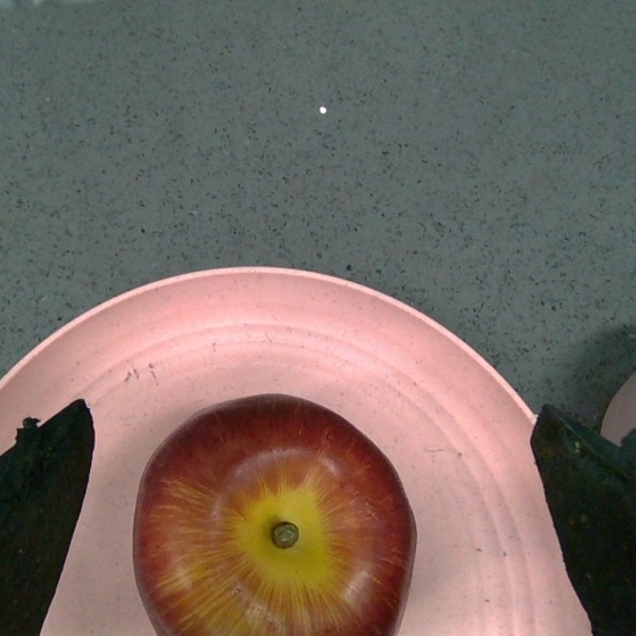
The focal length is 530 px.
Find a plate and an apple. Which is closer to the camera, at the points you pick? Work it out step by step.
Plate: at (179, 345), depth ≈ 21.0 cm
Apple: at (274, 517), depth ≈ 12.4 cm
Comparison: 12.4 < 21.0
Closer to the camera: apple
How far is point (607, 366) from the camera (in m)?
0.23
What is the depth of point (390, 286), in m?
0.25
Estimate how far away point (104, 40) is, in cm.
32.2
